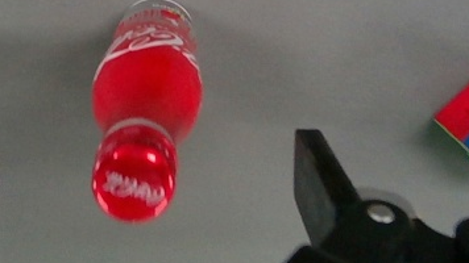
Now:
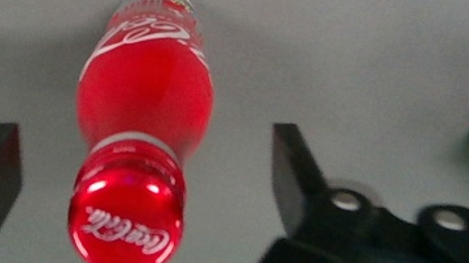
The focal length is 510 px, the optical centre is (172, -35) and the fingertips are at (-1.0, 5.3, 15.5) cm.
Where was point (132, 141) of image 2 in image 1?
[137, 125]
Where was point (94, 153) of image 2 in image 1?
[109, 134]
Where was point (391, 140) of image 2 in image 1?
[364, 127]
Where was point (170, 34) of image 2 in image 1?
[167, 42]
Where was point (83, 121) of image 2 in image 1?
[98, 110]
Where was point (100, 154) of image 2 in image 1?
[114, 135]
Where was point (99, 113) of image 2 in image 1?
[111, 104]
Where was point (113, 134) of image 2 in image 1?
[123, 120]
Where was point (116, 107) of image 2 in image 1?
[124, 100]
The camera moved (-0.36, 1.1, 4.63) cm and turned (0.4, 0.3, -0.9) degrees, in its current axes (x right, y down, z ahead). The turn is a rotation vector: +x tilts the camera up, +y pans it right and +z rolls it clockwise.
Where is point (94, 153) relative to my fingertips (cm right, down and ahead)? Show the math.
Match in image 1: (109, 134)
Lens distortion: small
Without the rotation = (109, 134) rotated by (-0.4, -0.3, 0.9) degrees = (103, 137)
Shift in y = 137 - 153 = -16 px
Pixels from centre = 137 - (-35) = 172 px
Depth = (focal length · move down - pixels from centre · move ahead) / shift = (510 · 1.1 - 172 · 4.63) / (-16) = (561 - 796.36) / (-16) = -235.36 / (-16) = 14.7 cm
Right of the camera = (x - centre x) · depth / focal length = (94 - 172) · 14.7 / 510 = -2.2 cm
Down from the camera = (y - centre y) · depth / focal length = (153 - (-35)) · 14.7 / 510 = 5.4 cm
Offset = (right, down, depth) - fingertips = (-2.2, 5.4, 14.7) - (-1.0, 5.3, 15.5) = (-1.2, 0.1, -0.8) cm
Is that point where the fingertips would close? yes
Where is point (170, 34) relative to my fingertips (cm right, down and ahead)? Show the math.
Match in image 1: (167, 42)
Lens distortion: small, but the point shifts too little to triangulate reliably
Depth by eye ≈ 20.9 cm
Right of the camera = (x - centre x) · depth / focal length = (170 - 172) · 20.9 / 510 = -0.1 cm
Down from the camera = (y - centre y) · depth / focal length = (34 - (-35)) · 20.9 / 510 = 2.8 cm
Offset = (right, down, depth) - fingertips = (-0.1, 2.8, 20.9) - (-1.0, 5.3, 15.5) = (0.9, -2.5, 5.4) cm
Is that point where the fingertips would close? no
